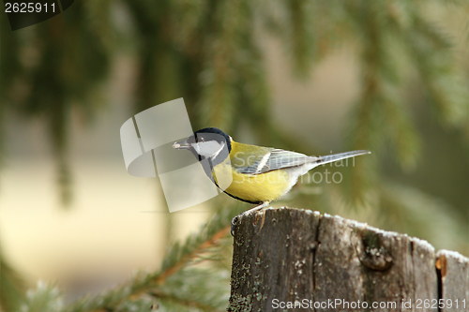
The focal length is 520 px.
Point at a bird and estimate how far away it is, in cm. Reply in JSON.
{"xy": [251, 167], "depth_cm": 36.3}
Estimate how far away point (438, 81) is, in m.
0.39
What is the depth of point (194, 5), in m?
0.34
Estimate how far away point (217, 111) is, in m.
0.36
